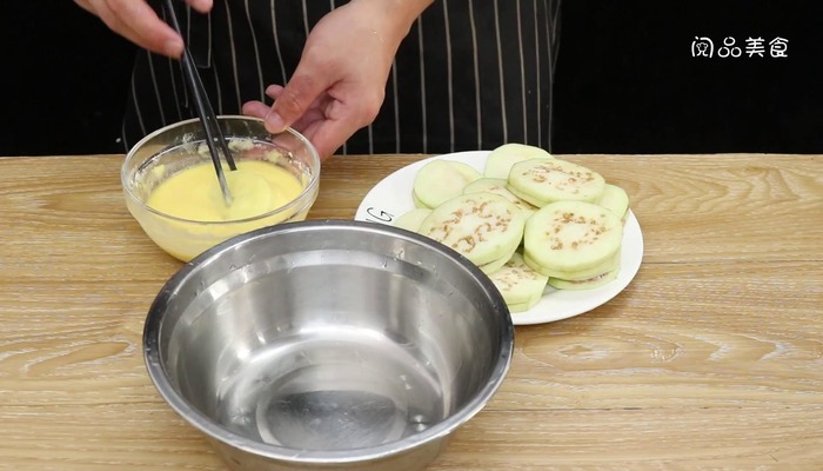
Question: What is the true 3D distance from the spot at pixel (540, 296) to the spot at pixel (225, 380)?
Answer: roughly 24.6 cm

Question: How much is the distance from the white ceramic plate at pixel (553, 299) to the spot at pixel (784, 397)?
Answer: roughly 18.5 cm

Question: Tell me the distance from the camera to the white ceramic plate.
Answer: roughly 110.2 cm

